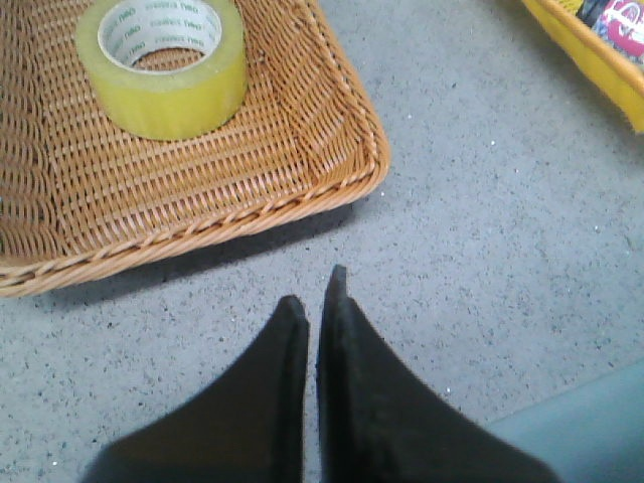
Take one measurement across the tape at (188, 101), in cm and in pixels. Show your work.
Actual size ≈ 10.4 cm
Edges: (86, 69), (246, 69)
Size in the image = 246 - 86 = 160 px
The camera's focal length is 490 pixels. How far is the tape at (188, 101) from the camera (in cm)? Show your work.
Distance = focal length * actual size / size in the image = 490 * 10.4 / 160 = 31.9 cm
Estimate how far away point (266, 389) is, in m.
0.07
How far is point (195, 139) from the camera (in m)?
0.36
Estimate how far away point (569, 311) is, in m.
0.33
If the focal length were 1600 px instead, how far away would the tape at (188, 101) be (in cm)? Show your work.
Distance = focal length * actual size / size in the image = 1600 * 10.4 / 160 = 104.0 cm
